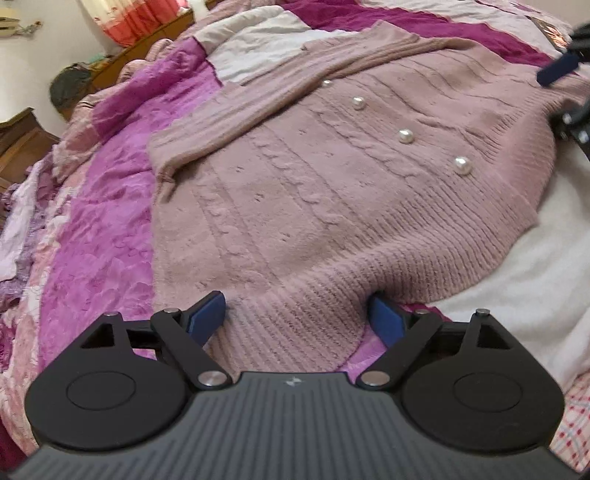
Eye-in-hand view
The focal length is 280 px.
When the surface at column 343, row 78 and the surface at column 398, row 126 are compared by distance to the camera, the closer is the surface at column 398, row 126.
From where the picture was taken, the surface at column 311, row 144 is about twenty-four centimetres away.
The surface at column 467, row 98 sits twenty-one centimetres from the camera.
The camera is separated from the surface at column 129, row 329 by eight centimetres.
